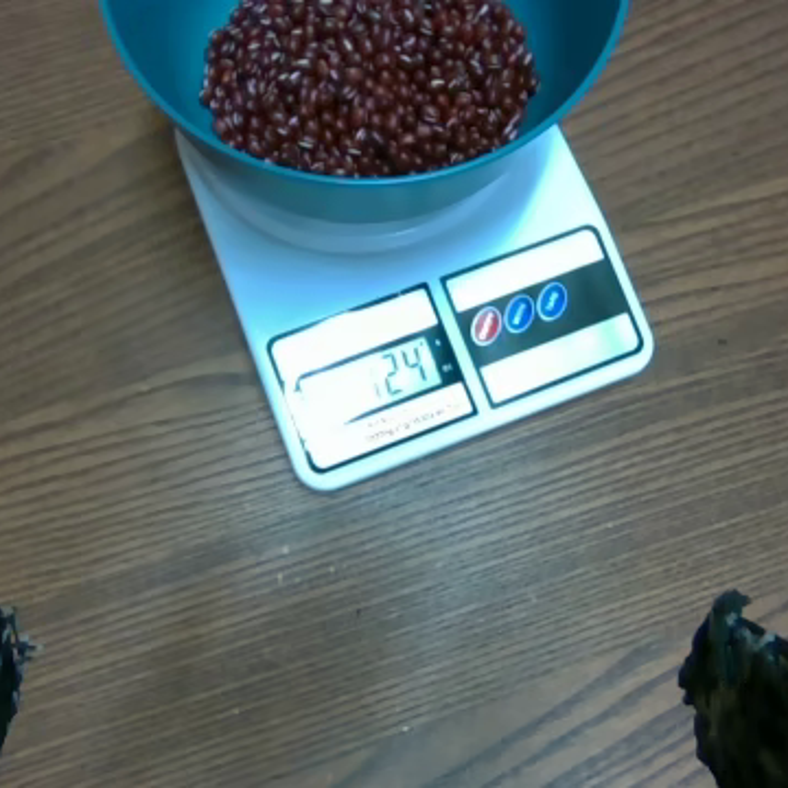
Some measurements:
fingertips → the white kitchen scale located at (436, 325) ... 0.197 metres
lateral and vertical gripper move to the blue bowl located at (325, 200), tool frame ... left: 0.012 metres and up: 0.029 metres
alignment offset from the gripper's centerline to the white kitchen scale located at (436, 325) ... right: 0.029 metres and down: 0.026 metres
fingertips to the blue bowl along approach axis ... 0.158 metres
